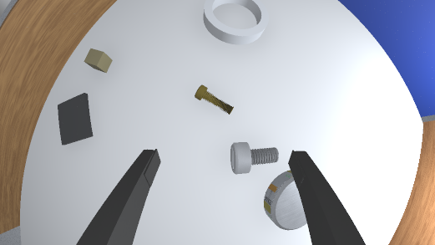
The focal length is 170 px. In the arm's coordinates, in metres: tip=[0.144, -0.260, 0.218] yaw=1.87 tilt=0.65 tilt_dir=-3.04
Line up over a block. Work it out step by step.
Block: at (97, 60)
Where the gripper would land, going straight down: (209, 143)
Offset right in the image ≈ -0.157 m
Offset up in the image ≈ 0.103 m
Image right, in the arm's axes = (cos(yaw), sin(yaw)) = (cos(1.87), sin(1.87)) = (-0.295, 0.956)
Image up, in the arm's axes = (-sin(yaw), cos(yaw)) = (-0.956, -0.295)
Move = offset right · image right + offset up · image up = -0.157 · (-0.295, 0.956) + 0.103 · (-0.956, -0.295) = (-0.052, -0.180) m
Target = tip + move = (0.144, -0.260) + (-0.052, -0.180) = (0.092, -0.440) m
Length of the move = √((-0.052)² + (-0.180)²) = 0.187 m
Lined up before the move (within 0.02 m)? 0.187 ≥ 0.02, so no
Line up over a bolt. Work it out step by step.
Bolt: at (245, 156)
Where the gripper would land, going straight down: (209, 143)
Offset right in the image ≈ 0.037 m
Offset up in the image ≈ -0.012 m
Image right, in the arm's axes = (cos(yaw), sin(yaw)) = (cos(1.87), sin(1.87)) = (-0.295, 0.956)
Image up, in the arm's axes = (-sin(yaw), cos(yaw)) = (-0.956, -0.295)
Move = offset right · image right + offset up · image up = 0.037 · (-0.295, 0.956) + (-0.012) · (-0.956, -0.295) = (0.001, 0.039) m
Target = tip + move = (0.144, -0.260) + (0.001, 0.039) = (0.145, -0.221) m
Length of the move = √(0.001² + 0.039²) = 0.039 m
Lined up before the move (within 0.02 m)? 0.039 ≥ 0.02, so no
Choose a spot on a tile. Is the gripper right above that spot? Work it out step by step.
Tile: at (74, 120)
Where the gripper would land, going straight down: (209, 143)
Offset right in the image ≈ -0.202 m
Offset up in the image ≈ 0.023 m
Image right, in the arm's axes = (cos(yaw), sin(yaw)) = (cos(1.87), sin(1.87)) = (-0.295, 0.956)
Image up, in the arm's axes = (-sin(yaw), cos(yaw)) = (-0.956, -0.295)
Move = offset right · image right + offset up · image up = -0.202 · (-0.295, 0.956) + 0.023 · (-0.956, -0.295) = (0.038, -0.200) m
Target = tip + move = (0.144, -0.260) + (0.038, -0.200) = (0.182, -0.460) m
Length of the move = √(0.038² + (-0.200)²) = 0.204 m
Lined up (within 0.02 m)? 0.204 ≥ 0.02, so no
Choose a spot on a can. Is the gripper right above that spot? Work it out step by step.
Can: at (285, 202)
Where the gripper would land, going straight down: (209, 143)
Offset right in the image ≈ 0.092 m
Offset up in the image ≈ -0.075 m
Image right, in the arm's axes = (cos(yaw), sin(yaw)) = (cos(1.87), sin(1.87)) = (-0.295, 0.956)
Image up, in the arm's axes = (-sin(yaw), cos(yaw)) = (-0.956, -0.295)
Move = offset right · image right + offset up · image up = 0.092 · (-0.295, 0.956) + (-0.075) · (-0.956, -0.295) = (0.045, 0.110) m
Target = tip + move = (0.144, -0.260) + (0.045, 0.110) = (0.189, -0.150) m
Length of the move = √(0.045² + 0.110²) = 0.119 m
Lined up (within 0.02 m)? 0.119 ≥ 0.02, so no
